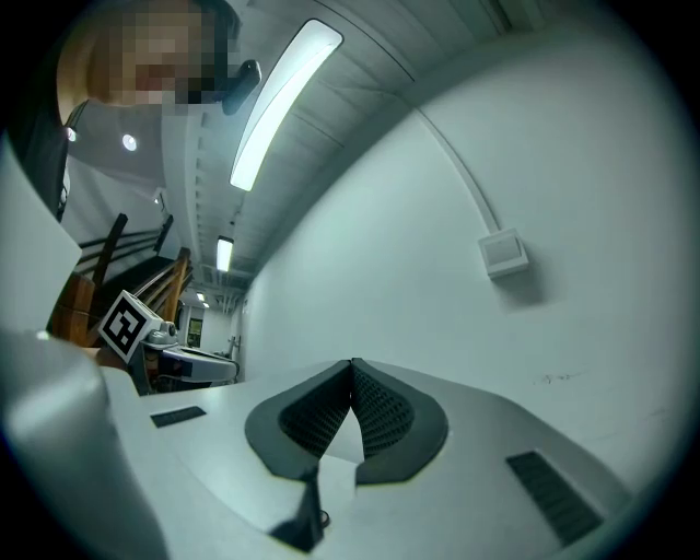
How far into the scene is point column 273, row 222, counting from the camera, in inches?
It's about 78.7 in away.
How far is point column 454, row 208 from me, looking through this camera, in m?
Maybe 0.395 m.
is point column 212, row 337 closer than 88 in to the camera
no
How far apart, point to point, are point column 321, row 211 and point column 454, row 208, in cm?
My estimate is 90.3 cm.
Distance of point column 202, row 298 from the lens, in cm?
Estimated at 368.8 cm.
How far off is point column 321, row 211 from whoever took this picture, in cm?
Roughly 110.1 cm from the viewpoint.
